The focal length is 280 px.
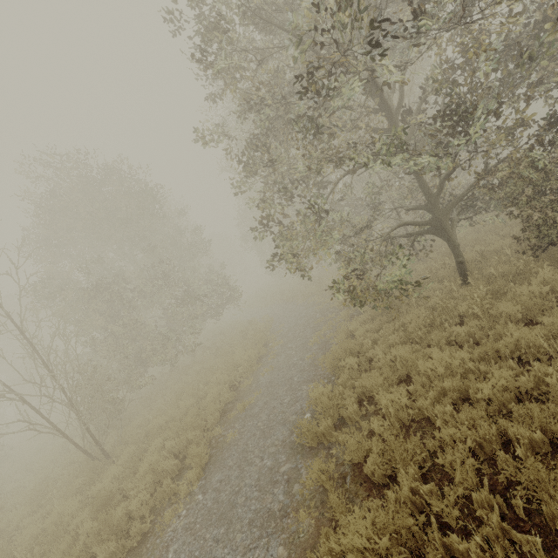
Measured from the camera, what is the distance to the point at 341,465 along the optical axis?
16.5ft

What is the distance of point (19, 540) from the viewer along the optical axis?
7.16 meters

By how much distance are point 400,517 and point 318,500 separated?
5.31 feet

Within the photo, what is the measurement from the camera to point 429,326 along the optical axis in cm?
785

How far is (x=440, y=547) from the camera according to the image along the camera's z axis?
9.93 ft

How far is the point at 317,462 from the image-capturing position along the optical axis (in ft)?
15.1

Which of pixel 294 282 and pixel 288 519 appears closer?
pixel 288 519

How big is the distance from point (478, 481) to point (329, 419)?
8.78 ft

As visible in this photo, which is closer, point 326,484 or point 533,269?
point 326,484

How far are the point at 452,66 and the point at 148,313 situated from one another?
21367 millimetres

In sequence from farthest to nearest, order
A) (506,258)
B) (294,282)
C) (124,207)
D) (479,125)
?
(294,282) → (124,207) → (506,258) → (479,125)

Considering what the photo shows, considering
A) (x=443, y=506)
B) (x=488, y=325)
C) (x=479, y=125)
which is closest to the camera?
(x=443, y=506)

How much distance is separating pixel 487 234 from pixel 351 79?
9.87m

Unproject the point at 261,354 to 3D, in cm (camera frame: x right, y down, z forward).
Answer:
(-79, 352, 1303)

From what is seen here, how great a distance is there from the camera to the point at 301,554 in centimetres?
394

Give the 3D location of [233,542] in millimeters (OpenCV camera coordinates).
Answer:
(-764, 4402, 4656)

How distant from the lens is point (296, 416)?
7105mm

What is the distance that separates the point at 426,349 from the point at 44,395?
11731mm

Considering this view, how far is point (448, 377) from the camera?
524cm

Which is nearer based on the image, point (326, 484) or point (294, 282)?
point (326, 484)

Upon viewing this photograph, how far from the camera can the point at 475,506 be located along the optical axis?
333 cm

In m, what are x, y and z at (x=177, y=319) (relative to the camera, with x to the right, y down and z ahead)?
(-5.79, 2.31, 15.90)
